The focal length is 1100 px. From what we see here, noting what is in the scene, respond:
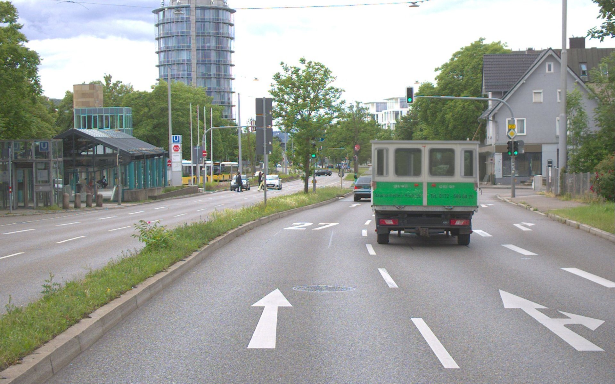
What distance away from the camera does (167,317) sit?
37.9ft

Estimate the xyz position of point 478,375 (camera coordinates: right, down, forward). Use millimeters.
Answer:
(1318, 1421, 8387)

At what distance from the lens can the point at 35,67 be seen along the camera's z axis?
2302 inches

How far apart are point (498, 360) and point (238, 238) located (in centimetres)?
1489

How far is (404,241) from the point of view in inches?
876

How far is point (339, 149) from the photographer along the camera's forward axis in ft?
193

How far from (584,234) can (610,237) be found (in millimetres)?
1670

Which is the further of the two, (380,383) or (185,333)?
(185,333)

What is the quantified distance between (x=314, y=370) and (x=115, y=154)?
60567 millimetres

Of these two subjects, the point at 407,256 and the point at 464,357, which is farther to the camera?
the point at 407,256

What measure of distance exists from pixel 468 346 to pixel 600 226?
18956 mm

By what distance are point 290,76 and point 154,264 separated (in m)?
42.4

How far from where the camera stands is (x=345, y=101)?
58992 mm

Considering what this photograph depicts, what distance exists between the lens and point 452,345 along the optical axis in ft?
32.5

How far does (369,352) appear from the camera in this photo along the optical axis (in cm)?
944

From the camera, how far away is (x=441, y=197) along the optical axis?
71.4 feet

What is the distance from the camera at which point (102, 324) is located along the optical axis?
986 cm

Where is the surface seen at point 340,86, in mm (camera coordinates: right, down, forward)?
(1875, -5496, 59706)

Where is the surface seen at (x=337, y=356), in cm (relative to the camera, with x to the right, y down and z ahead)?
(27, 142, 936)

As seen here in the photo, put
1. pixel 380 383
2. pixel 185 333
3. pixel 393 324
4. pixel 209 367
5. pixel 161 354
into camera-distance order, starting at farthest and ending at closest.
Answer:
pixel 393 324
pixel 185 333
pixel 161 354
pixel 209 367
pixel 380 383

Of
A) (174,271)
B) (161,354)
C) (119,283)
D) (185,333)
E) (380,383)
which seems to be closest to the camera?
(380,383)

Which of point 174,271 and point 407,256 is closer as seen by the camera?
point 174,271

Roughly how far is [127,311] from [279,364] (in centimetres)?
278
